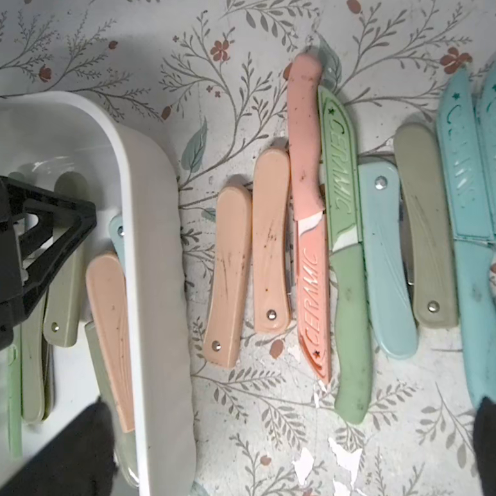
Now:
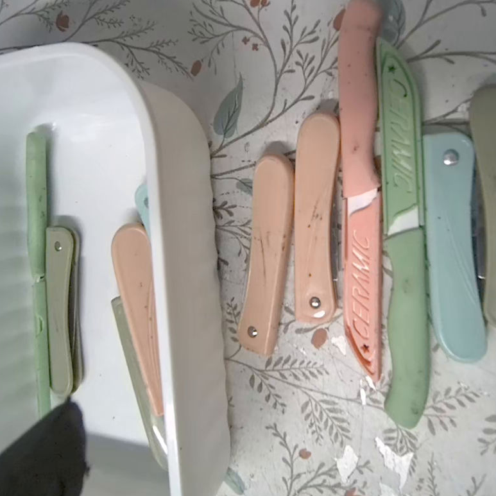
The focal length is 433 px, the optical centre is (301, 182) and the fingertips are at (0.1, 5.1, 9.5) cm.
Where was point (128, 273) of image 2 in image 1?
[101, 298]
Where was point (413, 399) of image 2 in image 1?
[358, 396]
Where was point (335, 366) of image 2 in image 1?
[291, 373]
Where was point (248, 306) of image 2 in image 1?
[212, 322]
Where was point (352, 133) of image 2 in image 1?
[300, 165]
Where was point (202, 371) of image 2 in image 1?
[169, 384]
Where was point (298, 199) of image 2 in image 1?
[255, 224]
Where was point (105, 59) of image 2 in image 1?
[85, 104]
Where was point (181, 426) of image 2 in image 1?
[151, 439]
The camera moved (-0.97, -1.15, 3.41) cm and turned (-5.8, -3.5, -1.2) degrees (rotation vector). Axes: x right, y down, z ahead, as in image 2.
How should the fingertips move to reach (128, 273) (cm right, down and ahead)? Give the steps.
In image 1: (101, 298)
Lens distortion: small, but non-square pixels can throw off triangulation
Estimated depth: about 24.4 cm
Right of the camera: about -9.8 cm
Down from the camera: about 4.8 cm
Offset = (right, down, depth) - fingertips = (-9.8, 4.8, 24.4) - (0.1, 5.1, 9.5) = (-9.9, -0.3, 14.9) cm
Is that point where the fingertips would close? no
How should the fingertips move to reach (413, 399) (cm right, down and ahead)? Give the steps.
In image 1: (358, 396)
Lens distortion: small
With the camera's turn undone = (358, 396) rotated by (5.8, 3.5, 1.2) degrees = (378, 347)
Disparity in y = 347 - 399 = -52 px
Pixels from centre = 347 - 182 = 165 px
Depth = (focal length * move down - pixels from centre * move ahead) / disparity = (433 * (-1.15) - 165 * 3.41) / (-52) = (-497.95 - 562.65) / (-52) = -1060.6 / (-52) = 20.4 cm
Right of the camera: about 5.3 cm
Down from the camera: about 9.6 cm
Offset = (right, down, depth) - fingertips = (5.3, 9.6, 20.4) - (0.1, 5.1, 9.5) = (5.2, 4.5, 10.9) cm
Is that point where the fingertips would close? no
